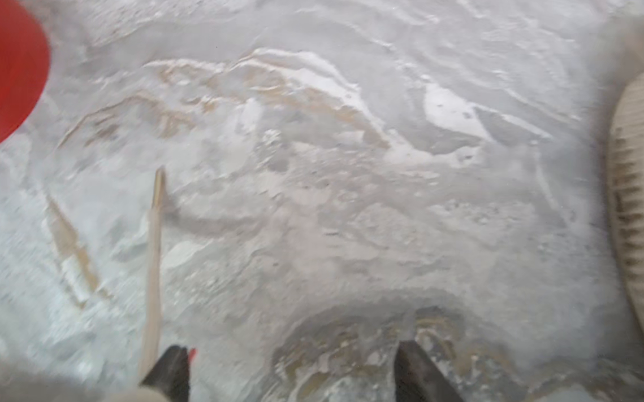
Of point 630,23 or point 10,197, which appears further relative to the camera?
point 630,23

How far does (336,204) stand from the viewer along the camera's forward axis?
17.6 centimetres

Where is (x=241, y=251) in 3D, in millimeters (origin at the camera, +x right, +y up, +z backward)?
(-36, -20, -169)

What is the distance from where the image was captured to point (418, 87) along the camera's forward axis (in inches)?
7.51

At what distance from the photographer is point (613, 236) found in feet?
0.579

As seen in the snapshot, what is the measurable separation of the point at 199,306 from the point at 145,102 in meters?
0.097

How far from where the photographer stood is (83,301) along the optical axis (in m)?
0.162

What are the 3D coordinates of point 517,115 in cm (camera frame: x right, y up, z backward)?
(9.5, 4.0, -19.0)

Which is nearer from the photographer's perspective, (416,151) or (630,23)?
(416,151)

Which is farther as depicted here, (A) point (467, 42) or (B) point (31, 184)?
(A) point (467, 42)

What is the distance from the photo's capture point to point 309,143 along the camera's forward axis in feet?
0.597

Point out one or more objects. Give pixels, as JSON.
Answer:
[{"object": "loose lace", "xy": [154, 256]}]

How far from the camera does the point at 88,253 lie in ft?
0.545

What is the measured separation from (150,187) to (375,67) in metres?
0.125

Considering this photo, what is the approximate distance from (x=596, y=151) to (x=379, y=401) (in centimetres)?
14.6

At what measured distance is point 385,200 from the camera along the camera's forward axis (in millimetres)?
177

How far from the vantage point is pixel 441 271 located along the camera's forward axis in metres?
0.172

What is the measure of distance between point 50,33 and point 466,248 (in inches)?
9.31
